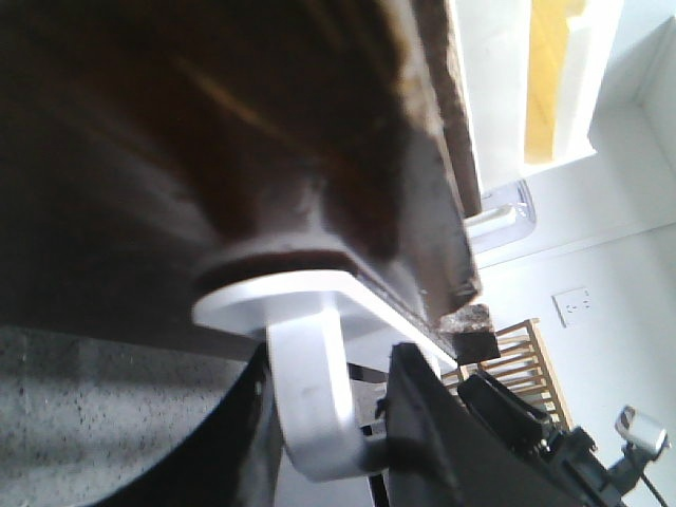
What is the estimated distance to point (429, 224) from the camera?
3.73 inches

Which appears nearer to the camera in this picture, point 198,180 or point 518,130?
point 198,180

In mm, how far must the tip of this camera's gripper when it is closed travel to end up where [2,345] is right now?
177

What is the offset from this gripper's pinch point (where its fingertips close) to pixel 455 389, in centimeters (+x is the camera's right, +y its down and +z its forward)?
(10.6, 10.8, 35.5)

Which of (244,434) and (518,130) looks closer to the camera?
(244,434)

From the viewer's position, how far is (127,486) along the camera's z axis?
6.4 centimetres

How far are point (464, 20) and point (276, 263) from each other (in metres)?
0.143

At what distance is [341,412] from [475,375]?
1.327ft

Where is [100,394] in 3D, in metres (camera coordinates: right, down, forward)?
(-0.120, 0.082, 0.265)

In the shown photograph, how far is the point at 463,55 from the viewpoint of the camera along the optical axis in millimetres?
214

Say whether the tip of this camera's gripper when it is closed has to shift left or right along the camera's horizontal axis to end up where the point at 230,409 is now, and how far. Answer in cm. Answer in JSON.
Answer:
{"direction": "left", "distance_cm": 1.7}

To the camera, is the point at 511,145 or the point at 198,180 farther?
the point at 511,145

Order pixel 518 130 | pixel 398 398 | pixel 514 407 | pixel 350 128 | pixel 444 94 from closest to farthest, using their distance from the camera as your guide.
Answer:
1. pixel 350 128
2. pixel 398 398
3. pixel 444 94
4. pixel 518 130
5. pixel 514 407

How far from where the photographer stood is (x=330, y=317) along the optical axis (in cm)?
9.9

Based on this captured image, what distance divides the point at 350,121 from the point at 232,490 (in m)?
0.047

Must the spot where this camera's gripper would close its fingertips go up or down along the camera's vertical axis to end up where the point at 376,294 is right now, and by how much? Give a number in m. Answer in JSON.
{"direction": "up", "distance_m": 0.020}

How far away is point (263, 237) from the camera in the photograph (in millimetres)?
85

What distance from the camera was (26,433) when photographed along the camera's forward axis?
0.722 ft

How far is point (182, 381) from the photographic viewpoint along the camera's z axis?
0.336 metres

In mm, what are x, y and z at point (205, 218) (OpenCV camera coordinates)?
(-19, -2, 75)

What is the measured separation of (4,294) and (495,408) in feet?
1.422

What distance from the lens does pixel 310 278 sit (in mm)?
89

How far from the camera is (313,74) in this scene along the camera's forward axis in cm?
5.3

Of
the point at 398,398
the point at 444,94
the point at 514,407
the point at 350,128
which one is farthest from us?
the point at 514,407

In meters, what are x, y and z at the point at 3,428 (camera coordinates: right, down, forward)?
(-0.134, 0.079, 0.211)

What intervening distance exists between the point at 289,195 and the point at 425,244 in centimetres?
3.6

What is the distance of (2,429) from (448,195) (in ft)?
0.702
